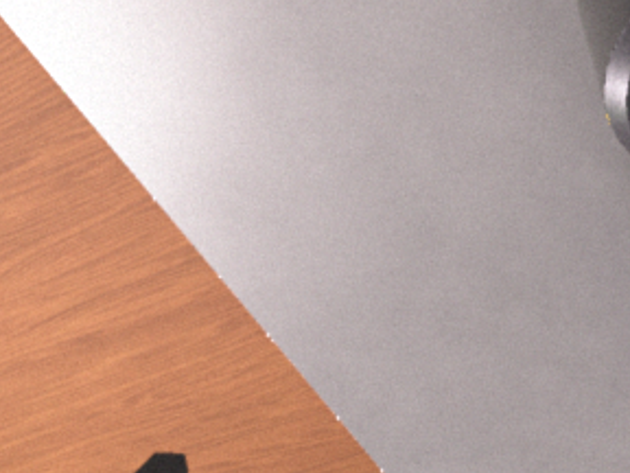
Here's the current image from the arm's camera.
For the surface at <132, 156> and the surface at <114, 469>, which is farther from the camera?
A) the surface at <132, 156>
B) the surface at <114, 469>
B
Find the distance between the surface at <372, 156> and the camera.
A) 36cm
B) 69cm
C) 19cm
A
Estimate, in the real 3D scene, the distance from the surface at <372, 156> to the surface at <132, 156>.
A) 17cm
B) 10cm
B
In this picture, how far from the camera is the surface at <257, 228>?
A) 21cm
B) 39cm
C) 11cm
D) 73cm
B
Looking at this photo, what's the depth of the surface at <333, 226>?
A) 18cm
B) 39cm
B
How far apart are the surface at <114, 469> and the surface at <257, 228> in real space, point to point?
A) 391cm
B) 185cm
B
